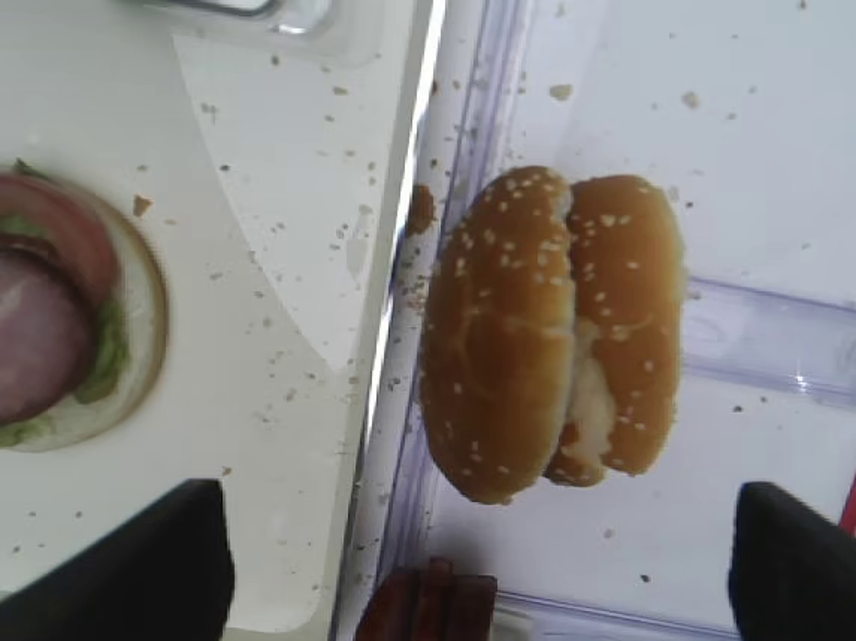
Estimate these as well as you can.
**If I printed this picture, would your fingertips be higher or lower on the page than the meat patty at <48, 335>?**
lower

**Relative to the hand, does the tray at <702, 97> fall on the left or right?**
right

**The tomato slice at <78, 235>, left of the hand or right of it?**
left

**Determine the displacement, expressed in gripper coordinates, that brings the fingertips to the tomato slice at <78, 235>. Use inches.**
left by 4.8 inches, up by 0.8 inches, forward by 4.8 inches

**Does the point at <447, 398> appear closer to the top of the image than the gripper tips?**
yep

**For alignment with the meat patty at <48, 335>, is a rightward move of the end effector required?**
nope

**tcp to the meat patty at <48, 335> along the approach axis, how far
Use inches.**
roughly 4.2 inches

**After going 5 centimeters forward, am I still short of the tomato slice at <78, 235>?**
yep

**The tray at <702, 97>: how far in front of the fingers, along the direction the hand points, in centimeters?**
roughly 15.1 centimeters

